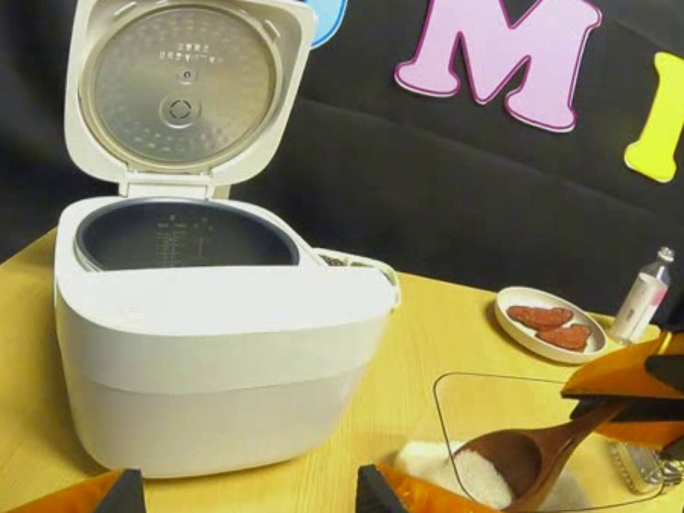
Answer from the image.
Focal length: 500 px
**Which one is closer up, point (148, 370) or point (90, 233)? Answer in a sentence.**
Point (148, 370) sits closer.

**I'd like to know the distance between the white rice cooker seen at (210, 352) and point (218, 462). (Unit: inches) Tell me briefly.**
Around 5.0 inches, point to point.

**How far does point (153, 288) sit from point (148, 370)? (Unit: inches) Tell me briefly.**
2.2 inches or so.

